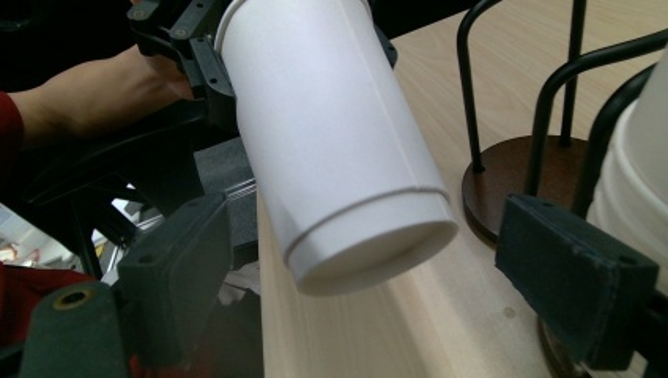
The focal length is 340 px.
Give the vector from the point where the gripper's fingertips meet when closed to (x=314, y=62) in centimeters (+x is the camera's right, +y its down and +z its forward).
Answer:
(-1.5, -4.9, 0.1)

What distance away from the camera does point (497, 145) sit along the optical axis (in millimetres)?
269

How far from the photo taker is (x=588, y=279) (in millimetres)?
66

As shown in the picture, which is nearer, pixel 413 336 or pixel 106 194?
pixel 413 336

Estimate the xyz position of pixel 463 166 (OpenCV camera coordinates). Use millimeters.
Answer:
(107, -18, 281)

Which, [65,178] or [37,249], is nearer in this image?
[65,178]

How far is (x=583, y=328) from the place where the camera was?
68mm

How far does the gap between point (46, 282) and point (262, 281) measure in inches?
10.70

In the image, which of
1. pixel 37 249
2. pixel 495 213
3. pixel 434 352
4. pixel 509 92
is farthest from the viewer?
pixel 37 249

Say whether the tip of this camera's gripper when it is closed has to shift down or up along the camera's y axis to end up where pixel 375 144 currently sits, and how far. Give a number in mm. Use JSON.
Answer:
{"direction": "up", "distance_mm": 20}

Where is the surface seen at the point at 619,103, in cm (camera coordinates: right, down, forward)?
(9.4, -2.8, 11.2)

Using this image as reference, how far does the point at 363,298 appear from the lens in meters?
0.228

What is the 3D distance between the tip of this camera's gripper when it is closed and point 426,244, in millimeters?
28

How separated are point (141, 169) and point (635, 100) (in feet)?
1.510

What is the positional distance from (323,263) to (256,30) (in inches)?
3.35

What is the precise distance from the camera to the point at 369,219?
0.098 meters

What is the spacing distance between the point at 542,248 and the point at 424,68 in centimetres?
37.1

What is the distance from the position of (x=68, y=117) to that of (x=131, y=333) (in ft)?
1.386

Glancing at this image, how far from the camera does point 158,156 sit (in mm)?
421

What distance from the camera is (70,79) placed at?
36.9 cm

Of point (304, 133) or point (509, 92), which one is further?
point (509, 92)

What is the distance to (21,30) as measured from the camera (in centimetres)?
100.7

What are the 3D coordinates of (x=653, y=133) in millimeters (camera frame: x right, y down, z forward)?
(81, -14, 87)

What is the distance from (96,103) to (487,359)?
1.394 feet

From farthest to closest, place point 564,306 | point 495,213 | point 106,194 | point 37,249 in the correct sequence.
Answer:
1. point 37,249
2. point 106,194
3. point 495,213
4. point 564,306

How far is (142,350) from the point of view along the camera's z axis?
0.067 metres

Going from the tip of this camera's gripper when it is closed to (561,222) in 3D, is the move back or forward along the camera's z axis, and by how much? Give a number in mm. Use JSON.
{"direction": "back", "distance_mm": 34}
